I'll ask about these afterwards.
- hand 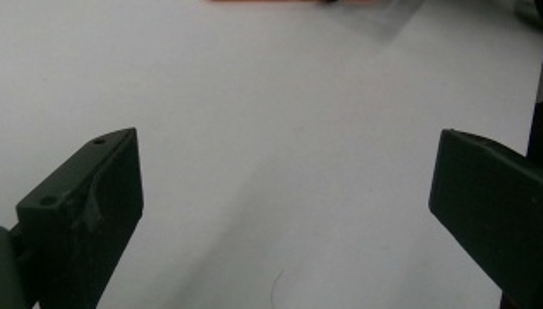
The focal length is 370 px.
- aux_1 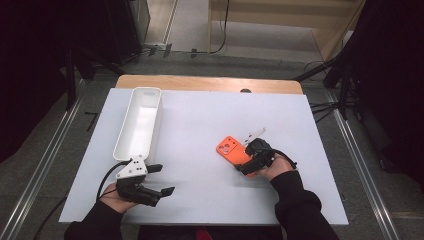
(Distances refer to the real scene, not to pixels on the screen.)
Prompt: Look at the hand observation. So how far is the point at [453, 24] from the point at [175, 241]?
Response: 0.276 m

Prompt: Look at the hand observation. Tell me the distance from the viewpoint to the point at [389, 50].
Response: 0.265 m

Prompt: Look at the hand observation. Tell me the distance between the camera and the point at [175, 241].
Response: 0.154 m

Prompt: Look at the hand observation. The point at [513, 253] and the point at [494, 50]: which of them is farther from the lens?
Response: the point at [494, 50]

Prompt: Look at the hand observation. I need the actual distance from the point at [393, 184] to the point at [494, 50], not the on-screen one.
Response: 0.172 m

